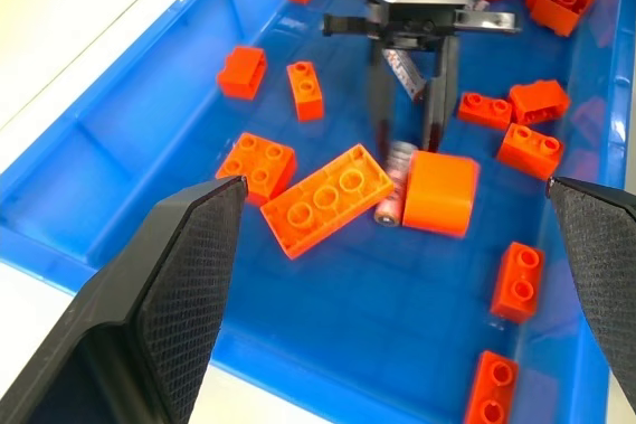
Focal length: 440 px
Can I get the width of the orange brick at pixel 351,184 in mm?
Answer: 31 millimetres
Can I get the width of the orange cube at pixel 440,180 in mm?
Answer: 30 millimetres
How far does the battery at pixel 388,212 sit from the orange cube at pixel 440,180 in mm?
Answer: 30 millimetres
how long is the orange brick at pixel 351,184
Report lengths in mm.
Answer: 61 millimetres
